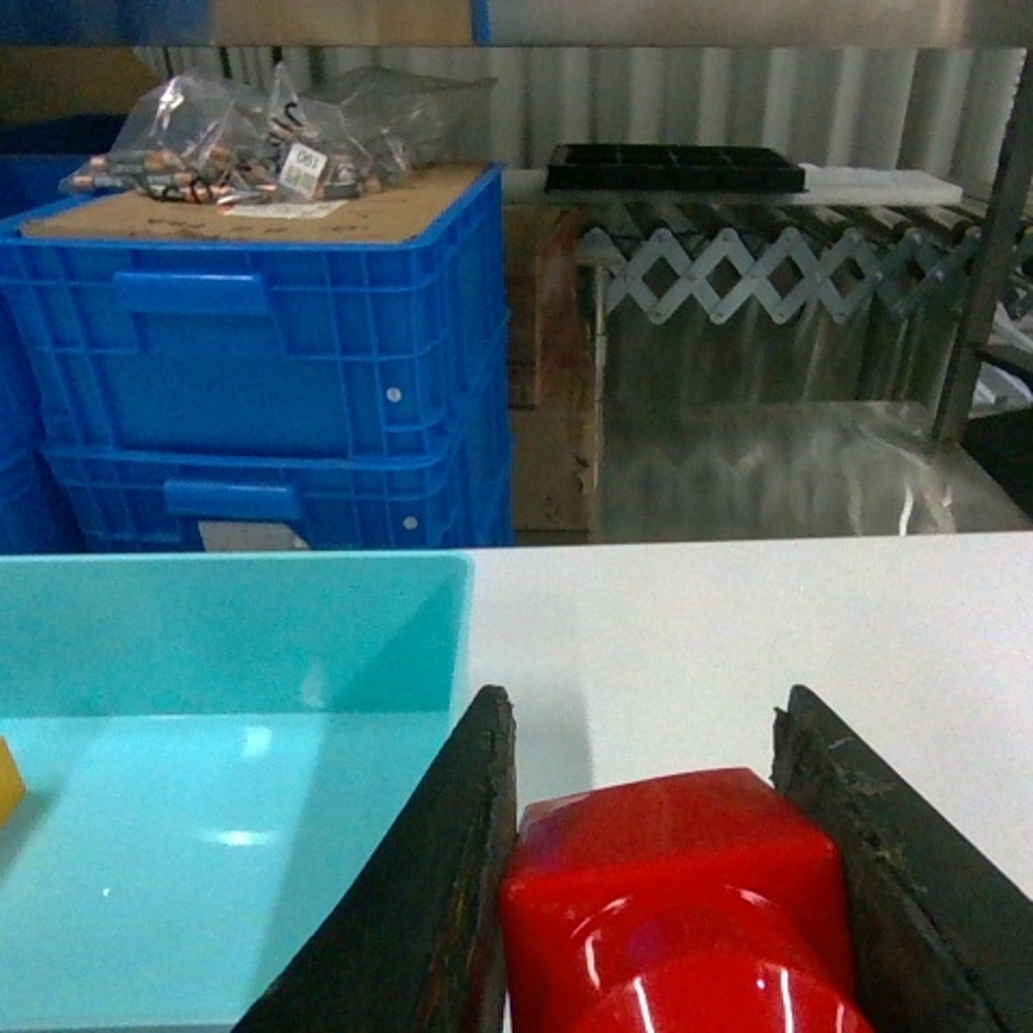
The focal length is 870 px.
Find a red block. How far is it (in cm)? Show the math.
Location: (676, 904)
Edges: (504, 901), (844, 901)
Size in pixels = 844 − 504 = 340 px
True size ≈ 3.1 cm
Depth = focal length × true size / size in pixels = 870 × 3.1 / 340 = 7.9 cm
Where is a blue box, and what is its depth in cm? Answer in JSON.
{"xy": [218, 349], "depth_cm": 61.6}
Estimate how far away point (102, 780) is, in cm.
43.7
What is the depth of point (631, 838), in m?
0.08
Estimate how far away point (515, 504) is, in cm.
115.2
